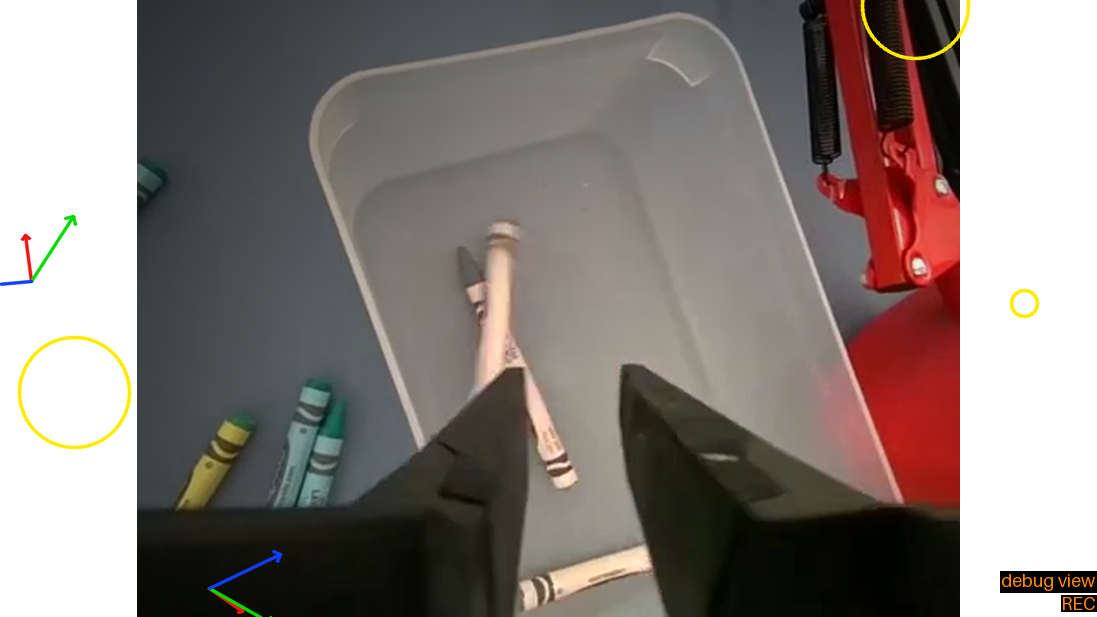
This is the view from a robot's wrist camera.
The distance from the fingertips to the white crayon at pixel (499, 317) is 9.1 centimetres.
